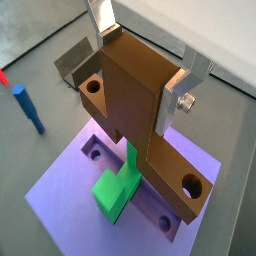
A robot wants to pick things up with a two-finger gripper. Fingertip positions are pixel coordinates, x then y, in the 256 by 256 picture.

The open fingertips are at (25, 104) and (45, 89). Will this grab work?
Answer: No

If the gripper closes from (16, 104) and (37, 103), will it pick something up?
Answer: Yes

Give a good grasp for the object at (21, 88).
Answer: [[15, 112], [36, 96]]

